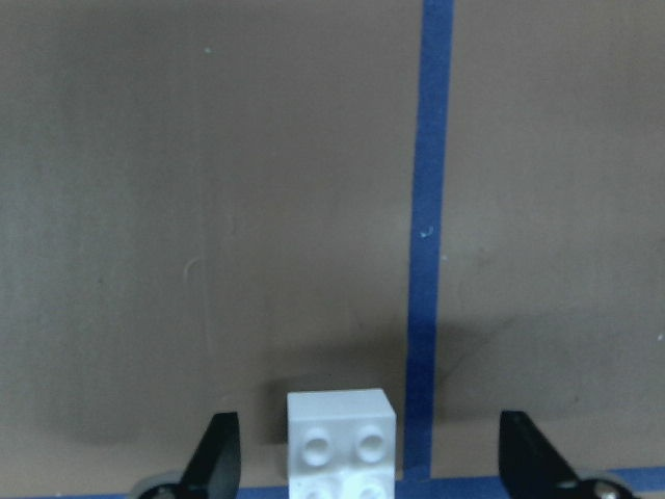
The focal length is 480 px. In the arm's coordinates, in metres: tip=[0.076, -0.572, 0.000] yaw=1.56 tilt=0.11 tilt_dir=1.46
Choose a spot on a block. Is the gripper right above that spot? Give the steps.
Block: pixel (340, 428)
Spot straight below the gripper: (372, 423)
Offset right in the image ≈ -0.012 m
Offset up in the image ≈ 0.005 m
Image right, in the arm's axes = (cos(yaw), sin(yaw)) = (cos(1.56), sin(1.56)) = (0.011, 1.000)
Image up, in the arm's axes = (-sin(yaw), cos(yaw)) = (-1.000, 0.011)
Move = offset right × image right + offset up × image up = -0.012 × (0.011, 1.000) + 0.005 × (-1.000, 0.011) = (-0.005, -0.012) m
New position = tip + move = (0.076, -0.572) + (-0.005, -0.012) = (0.071, -0.584) m
Length of the move = √((-0.005)² + (-0.012)²) = 0.013 m
Lined up (within 0.02 m)? 0.013 < 0.02, so yes
